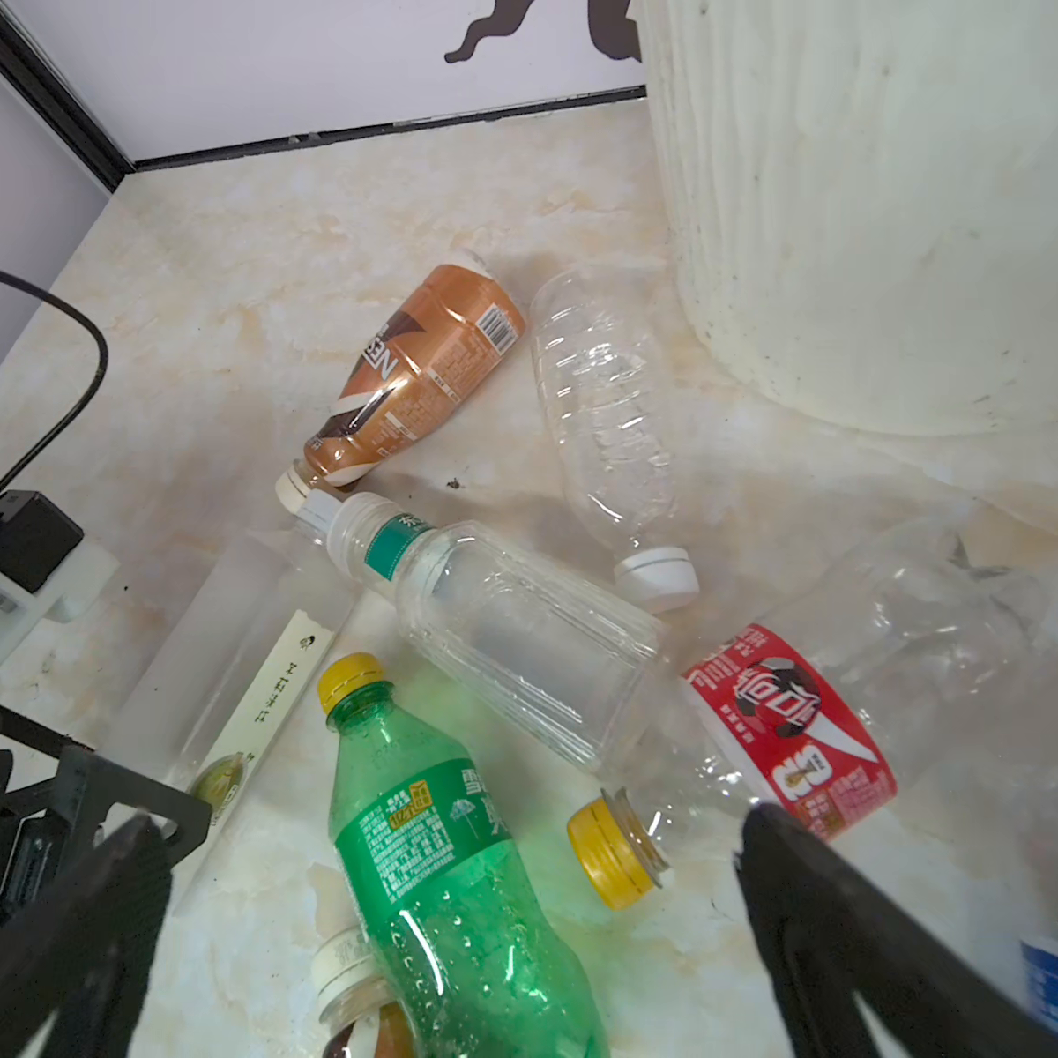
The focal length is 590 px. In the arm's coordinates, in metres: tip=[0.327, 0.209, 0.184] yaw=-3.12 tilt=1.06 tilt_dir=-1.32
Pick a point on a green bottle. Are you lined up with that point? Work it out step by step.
Green bottle: at (485, 975)
Spot straight below the gripper: (587, 863)
Gap right in the image ≈ -0.033 m
Gap up in the image ≈ -0.028 m
Image right, in the arm's axes = (cos(yaw), sin(yaw)) = (cos(-3.12), sin(-3.12)) = (-1.000, -0.022)
Image up, in the arm's axes = (-sin(yaw), cos(yaw)) = (0.022, -1.000)
Move = gap right · image right + gap up · image up = -0.033 · (-1.000, -0.022) + (-0.028) · (0.022, -1.000) = (0.032, 0.029) m
Target = tip + move = (0.327, 0.209) + (0.032, 0.029) = (0.359, 0.238) m
Distance to move = √(0.032² + 0.029²) = 0.043 m
Lined up (within 0.02 m)? 0.043 ≥ 0.02, so no
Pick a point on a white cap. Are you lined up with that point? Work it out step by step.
White cap: at (655, 575)
Spot straight below the gripper: (587, 863)
Gap right in the image ≈ 0.038 m
Gap up in the image ≈ 0.094 m
Image right, in the arm's axes = (cos(yaw), sin(yaw)) = (cos(-3.12), sin(-3.12)) = (-1.000, -0.022)
Image up, in the arm's axes = (-sin(yaw), cos(yaw)) = (0.022, -1.000)
Move = gap right · image right + gap up · image up = 0.038 · (-1.000, -0.022) + 0.094 · (0.022, -1.000) = (-0.036, -0.095) m
Target = tip + move = (0.327, 0.209) + (-0.036, -0.095) = (0.291, 0.114) m
Distance to move = √((-0.036)² + (-0.095)²) = 0.102 m
Lined up (within 0.02 m)? 0.102 ≥ 0.02, so no
